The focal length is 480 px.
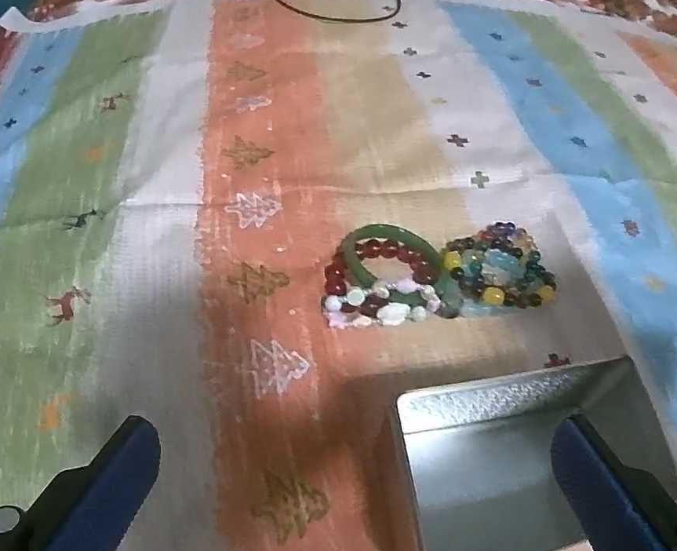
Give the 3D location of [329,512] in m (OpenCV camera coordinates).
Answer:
(-0.005, 0.123, 0.231)

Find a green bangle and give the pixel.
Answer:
(387, 250)

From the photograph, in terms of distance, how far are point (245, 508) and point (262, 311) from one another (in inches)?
4.90

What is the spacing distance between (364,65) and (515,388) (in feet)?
1.281

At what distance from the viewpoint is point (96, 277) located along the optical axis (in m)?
0.310

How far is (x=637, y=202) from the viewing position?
0.400 meters

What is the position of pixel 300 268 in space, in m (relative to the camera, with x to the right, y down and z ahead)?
(-0.026, -0.005, 0.327)

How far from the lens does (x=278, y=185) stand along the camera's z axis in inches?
14.72

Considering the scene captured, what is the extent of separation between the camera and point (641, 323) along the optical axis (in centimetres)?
31.8

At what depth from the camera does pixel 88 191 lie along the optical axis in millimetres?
359

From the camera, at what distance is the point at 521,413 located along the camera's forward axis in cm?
26.1

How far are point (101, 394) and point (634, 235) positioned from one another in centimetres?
43.8

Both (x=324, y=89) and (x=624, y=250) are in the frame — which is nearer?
(x=624, y=250)

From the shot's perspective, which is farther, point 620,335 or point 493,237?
point 493,237

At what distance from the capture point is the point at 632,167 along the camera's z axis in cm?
43.2

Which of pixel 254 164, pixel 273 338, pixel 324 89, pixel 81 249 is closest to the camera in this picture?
pixel 273 338

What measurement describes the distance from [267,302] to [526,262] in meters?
0.193

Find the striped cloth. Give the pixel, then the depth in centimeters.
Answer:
[73, 242], 32.7 centimeters

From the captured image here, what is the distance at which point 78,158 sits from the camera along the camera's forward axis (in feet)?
1.252
